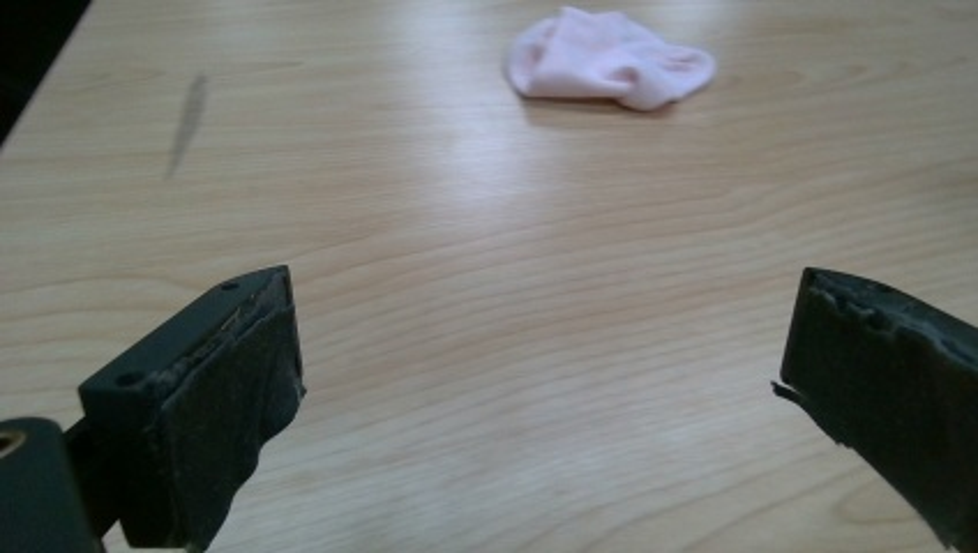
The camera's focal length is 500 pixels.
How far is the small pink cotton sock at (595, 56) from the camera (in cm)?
29.1
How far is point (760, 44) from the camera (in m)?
0.331
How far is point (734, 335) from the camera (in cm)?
17.3
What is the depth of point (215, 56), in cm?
27.6
